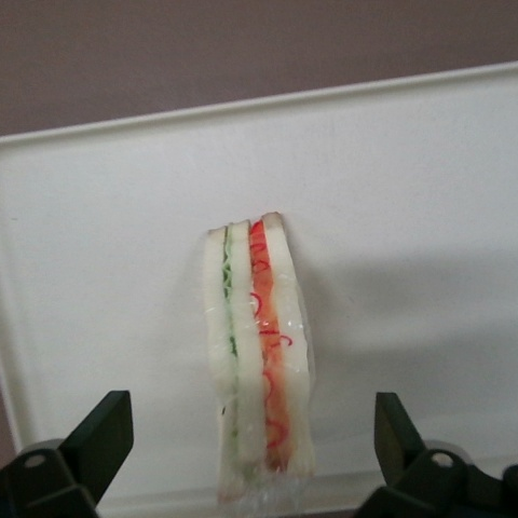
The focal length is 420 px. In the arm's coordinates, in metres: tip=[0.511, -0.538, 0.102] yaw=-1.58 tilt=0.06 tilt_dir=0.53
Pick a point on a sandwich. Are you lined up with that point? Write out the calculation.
Sandwich: pixel (260, 362)
Where the gripper would land: (264, 366)
Gap right in the picture ≈ -0.002 m
Gap up in the picture ≈ 0.002 m
Picture right, in the arm's axes = (cos(yaw), sin(yaw)) = (cos(-1.58), sin(-1.58)) = (-0.009, -1.000)
Picture up, in the arm's axes = (-sin(yaw), cos(yaw)) = (1.000, -0.009)
Move = gap right × picture right + gap up × picture up = -0.002 × (-0.009, -1.000) + 0.002 × (1.000, -0.009) = (0.002, 0.002) m
New position = tip + move = (0.511, -0.538) + (0.002, 0.002) = (0.513, -0.536) m
Length of the move = √(0.002² + 0.002²) = 0.003 m
Lined up (within 0.02 m)? 0.003 < 0.02, so yes
